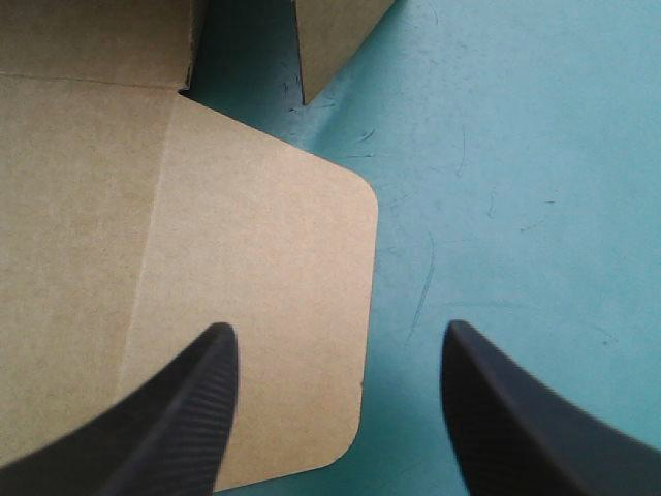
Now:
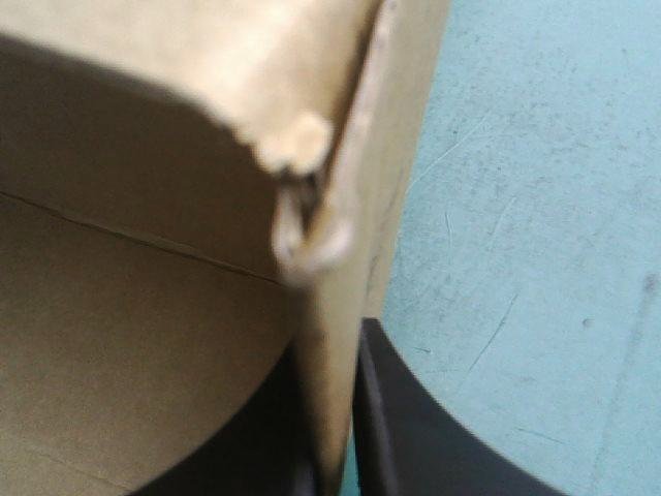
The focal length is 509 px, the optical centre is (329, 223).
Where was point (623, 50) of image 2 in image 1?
out of view
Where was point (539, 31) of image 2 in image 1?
out of view
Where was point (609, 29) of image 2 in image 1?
out of view
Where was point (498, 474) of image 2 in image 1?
on the gripper
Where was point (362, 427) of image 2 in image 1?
on the gripper
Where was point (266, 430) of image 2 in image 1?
on the gripper
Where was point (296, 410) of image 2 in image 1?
on the gripper
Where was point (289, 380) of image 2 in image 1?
on the gripper
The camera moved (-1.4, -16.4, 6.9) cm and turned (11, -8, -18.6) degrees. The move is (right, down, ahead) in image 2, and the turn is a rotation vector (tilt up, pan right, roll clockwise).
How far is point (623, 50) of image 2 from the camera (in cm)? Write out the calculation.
Same point in image 1: out of view, so can't triangulate
Depth ~ 30.5 cm
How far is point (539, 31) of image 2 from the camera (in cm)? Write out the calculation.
Same point in image 1: out of view, so can't triangulate
Depth ~ 31.2 cm
